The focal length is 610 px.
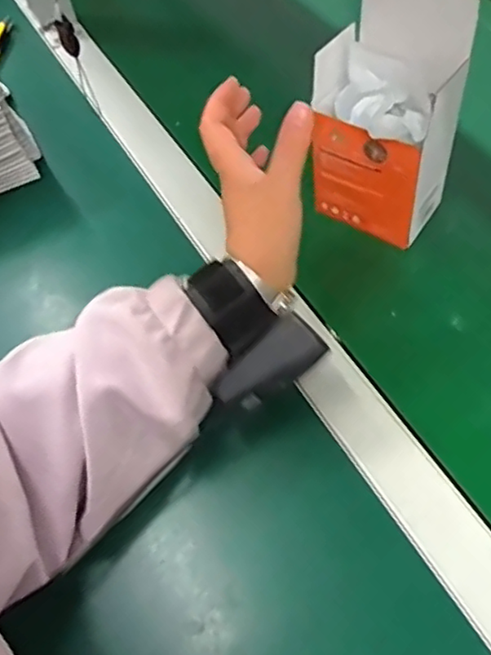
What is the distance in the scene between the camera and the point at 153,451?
1.195 ft

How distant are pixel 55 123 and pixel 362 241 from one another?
33.6 centimetres

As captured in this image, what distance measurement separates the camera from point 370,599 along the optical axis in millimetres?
597

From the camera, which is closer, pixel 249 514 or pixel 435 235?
pixel 435 235

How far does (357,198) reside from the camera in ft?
1.52

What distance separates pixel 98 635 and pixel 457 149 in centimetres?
45.6

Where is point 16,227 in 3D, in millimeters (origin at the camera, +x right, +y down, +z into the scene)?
(-192, -86, 542)

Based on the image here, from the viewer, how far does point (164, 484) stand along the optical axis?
39.3cm

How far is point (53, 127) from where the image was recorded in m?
0.61

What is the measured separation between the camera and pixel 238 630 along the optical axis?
64.3 cm

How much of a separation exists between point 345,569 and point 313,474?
0.347 feet

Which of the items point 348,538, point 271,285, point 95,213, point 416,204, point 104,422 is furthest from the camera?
point 348,538

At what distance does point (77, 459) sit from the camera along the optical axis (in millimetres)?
347

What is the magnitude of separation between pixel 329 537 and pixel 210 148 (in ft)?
1.44

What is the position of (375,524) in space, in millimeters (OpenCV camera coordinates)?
(136, 205, 637)

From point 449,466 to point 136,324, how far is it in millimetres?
216

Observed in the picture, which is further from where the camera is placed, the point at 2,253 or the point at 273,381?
the point at 2,253

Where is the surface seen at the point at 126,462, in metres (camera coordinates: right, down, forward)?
(-0.066, 0.076, 0.359)

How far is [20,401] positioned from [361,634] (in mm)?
416

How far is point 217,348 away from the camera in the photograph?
374mm

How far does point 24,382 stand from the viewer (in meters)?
0.35

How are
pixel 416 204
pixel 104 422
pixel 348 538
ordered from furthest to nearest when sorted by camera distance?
pixel 348 538, pixel 416 204, pixel 104 422

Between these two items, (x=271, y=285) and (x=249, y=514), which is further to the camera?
(x=249, y=514)
